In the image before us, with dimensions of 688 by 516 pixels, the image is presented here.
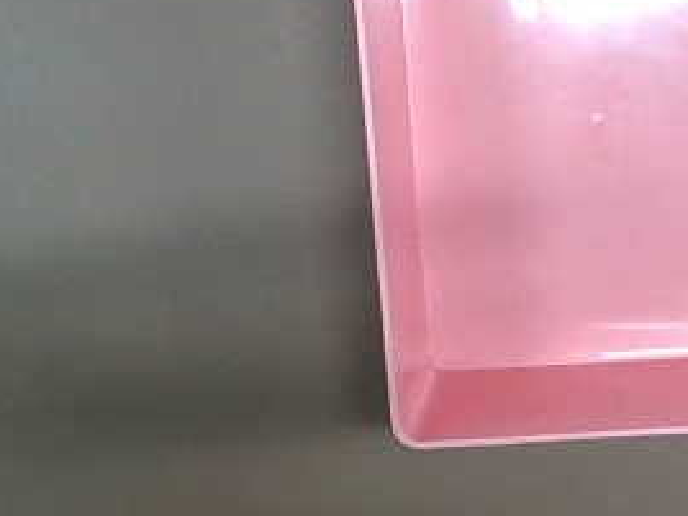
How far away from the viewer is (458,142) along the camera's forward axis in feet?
1.94

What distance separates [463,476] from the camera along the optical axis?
2.084 ft

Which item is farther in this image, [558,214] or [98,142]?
[98,142]

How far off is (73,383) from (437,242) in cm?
25.0

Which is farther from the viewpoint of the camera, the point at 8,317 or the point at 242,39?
the point at 8,317

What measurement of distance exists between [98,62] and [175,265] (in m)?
0.13

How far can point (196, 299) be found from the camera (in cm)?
64.2

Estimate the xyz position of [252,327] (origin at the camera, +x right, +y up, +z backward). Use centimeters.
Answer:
(-5.4, -4.3, -63.9)

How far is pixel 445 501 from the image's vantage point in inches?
25.25

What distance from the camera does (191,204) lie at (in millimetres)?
630

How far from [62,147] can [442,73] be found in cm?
23.4

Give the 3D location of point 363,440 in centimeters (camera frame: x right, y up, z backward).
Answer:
(1.4, -11.6, -64.2)

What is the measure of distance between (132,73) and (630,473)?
392 mm

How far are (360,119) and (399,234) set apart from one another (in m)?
0.09

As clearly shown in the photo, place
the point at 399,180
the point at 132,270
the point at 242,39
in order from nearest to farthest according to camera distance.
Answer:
the point at 399,180 → the point at 242,39 → the point at 132,270

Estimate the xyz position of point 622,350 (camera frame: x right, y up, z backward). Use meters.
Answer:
(0.172, -0.058, -0.599)

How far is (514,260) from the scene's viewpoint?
60.1 centimetres

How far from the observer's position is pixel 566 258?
0.59 m

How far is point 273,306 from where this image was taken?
63.4cm

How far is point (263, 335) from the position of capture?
2.098 feet

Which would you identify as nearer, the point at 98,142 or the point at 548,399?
the point at 548,399

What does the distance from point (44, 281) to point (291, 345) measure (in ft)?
0.51

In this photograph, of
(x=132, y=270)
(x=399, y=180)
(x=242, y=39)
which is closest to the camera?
(x=399, y=180)
